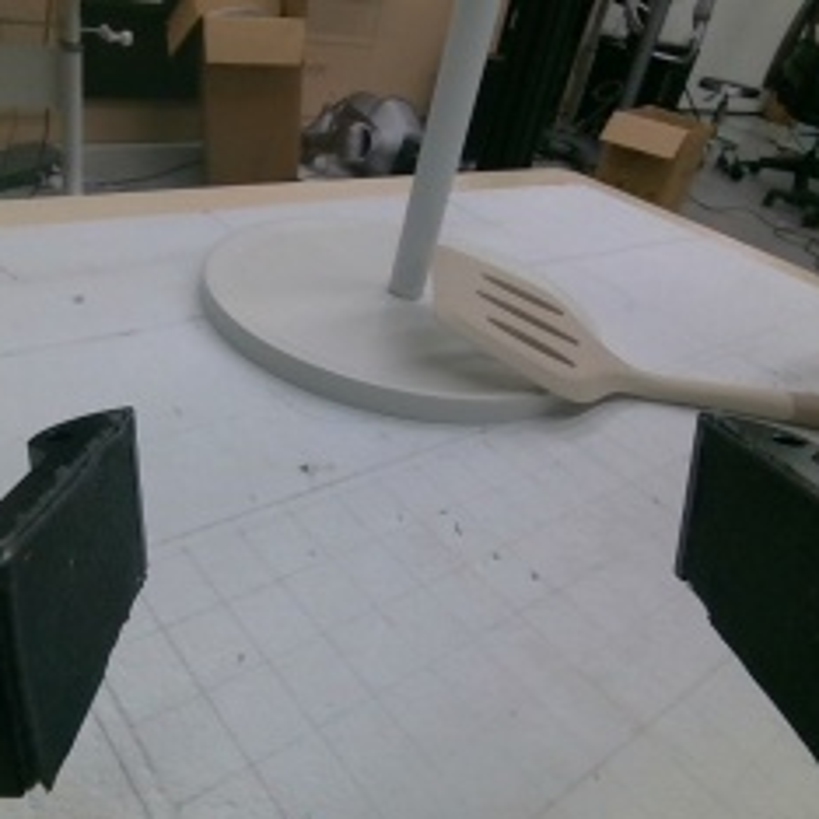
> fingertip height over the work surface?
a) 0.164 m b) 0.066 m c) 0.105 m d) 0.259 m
c) 0.105 m
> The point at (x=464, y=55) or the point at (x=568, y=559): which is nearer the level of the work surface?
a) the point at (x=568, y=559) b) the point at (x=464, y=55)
a) the point at (x=568, y=559)
